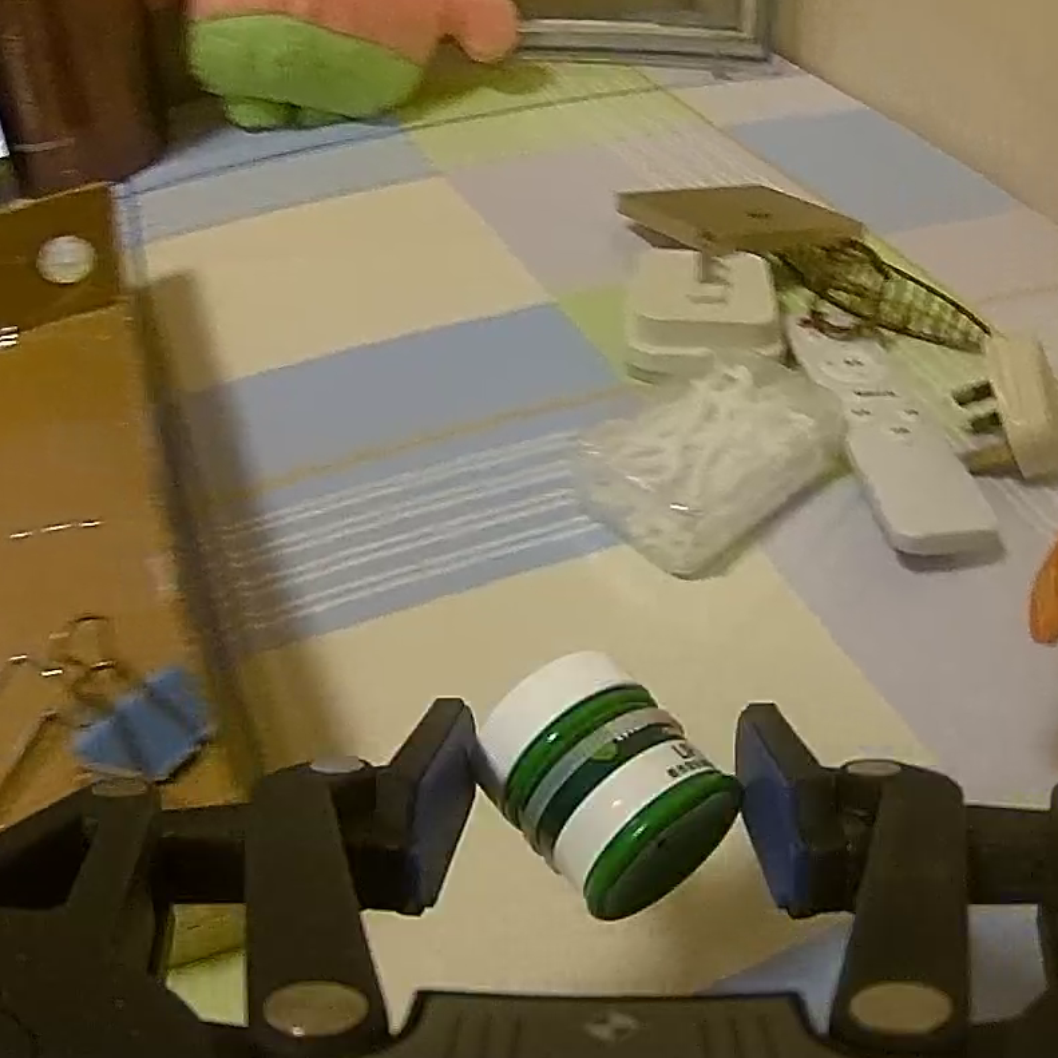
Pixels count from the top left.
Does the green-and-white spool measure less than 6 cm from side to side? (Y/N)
Y.
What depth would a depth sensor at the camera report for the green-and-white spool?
Approx. 13.4 cm.
